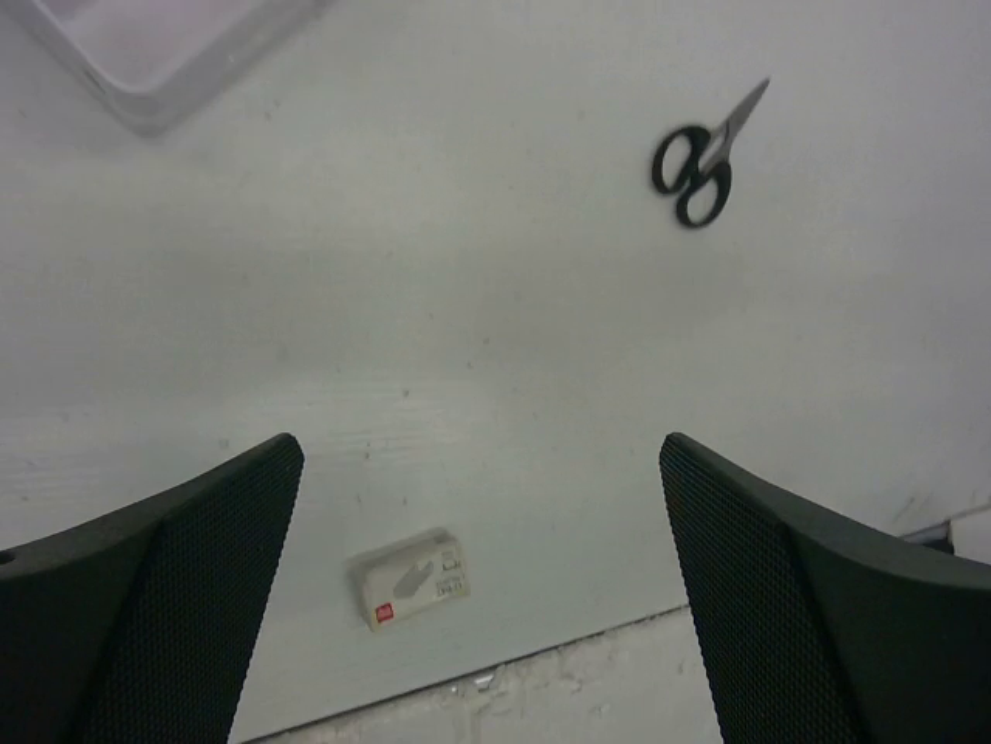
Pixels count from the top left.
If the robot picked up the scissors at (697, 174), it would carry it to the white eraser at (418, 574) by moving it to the left in the frame.
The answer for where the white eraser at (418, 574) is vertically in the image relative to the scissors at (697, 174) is down.
